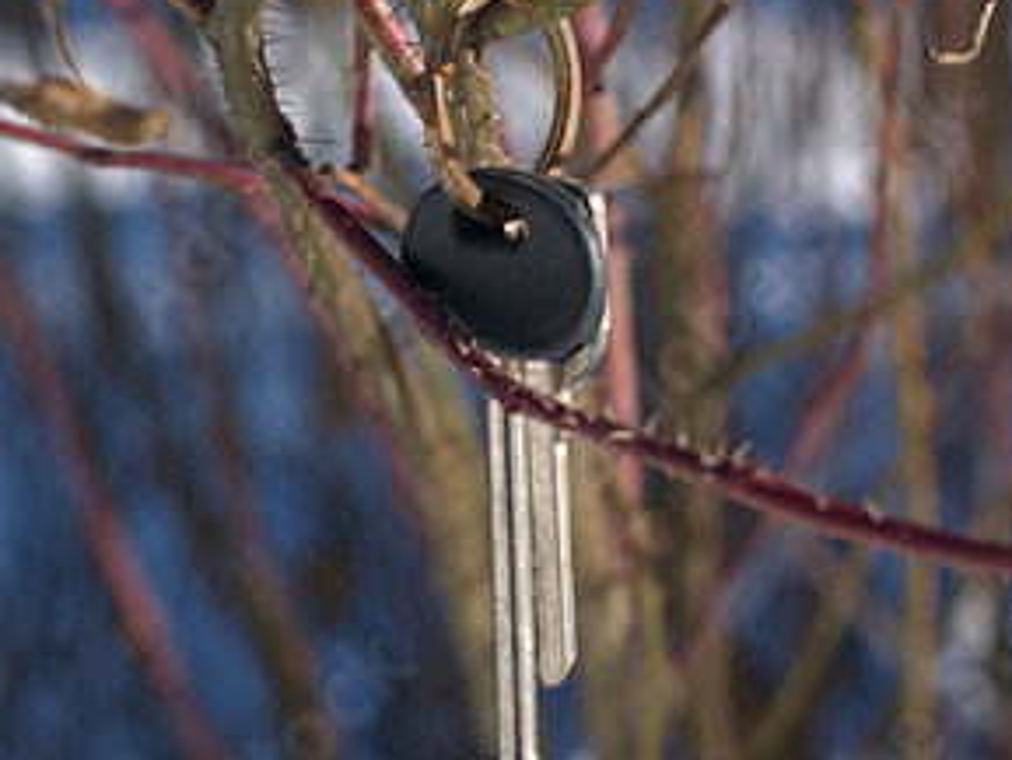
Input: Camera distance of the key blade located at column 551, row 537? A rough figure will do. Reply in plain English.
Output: From the look of it, the key blade located at column 551, row 537 is 392 mm from the camera.
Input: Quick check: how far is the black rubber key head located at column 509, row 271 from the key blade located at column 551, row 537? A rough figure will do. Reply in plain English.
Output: The 3D distance between the black rubber key head located at column 509, row 271 and the key blade located at column 551, row 537 comes to 48 mm.
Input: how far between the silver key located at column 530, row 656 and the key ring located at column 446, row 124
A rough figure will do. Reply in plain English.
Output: Going straight from the silver key located at column 530, row 656 to the key ring located at column 446, row 124 covers 75 mm.
